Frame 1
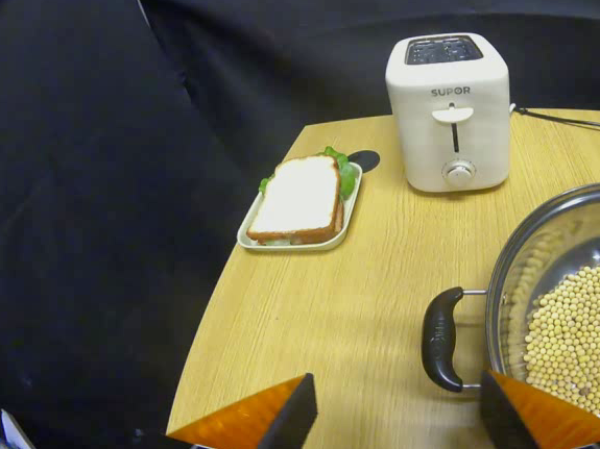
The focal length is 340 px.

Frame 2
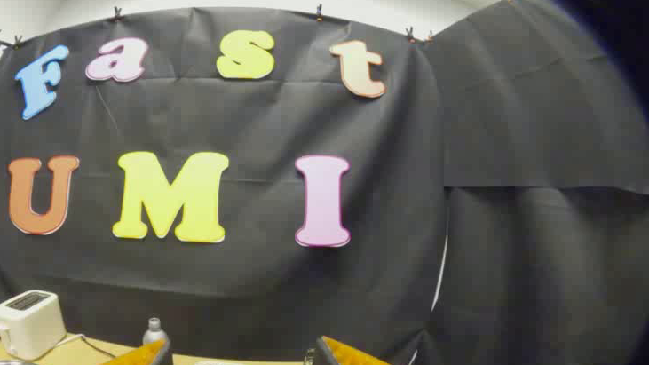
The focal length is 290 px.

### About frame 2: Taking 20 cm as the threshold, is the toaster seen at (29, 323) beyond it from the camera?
Yes

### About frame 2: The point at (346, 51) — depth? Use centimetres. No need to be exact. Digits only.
104

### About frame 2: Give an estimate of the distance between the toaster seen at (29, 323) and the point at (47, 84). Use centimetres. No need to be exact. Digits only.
105

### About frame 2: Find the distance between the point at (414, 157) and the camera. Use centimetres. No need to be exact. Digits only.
99

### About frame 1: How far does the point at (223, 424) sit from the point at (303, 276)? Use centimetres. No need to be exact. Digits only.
23

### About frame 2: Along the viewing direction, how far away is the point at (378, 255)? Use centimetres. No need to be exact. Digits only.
90

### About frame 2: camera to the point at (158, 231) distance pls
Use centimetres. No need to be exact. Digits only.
75

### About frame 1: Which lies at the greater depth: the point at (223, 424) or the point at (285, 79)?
point at (285, 79)

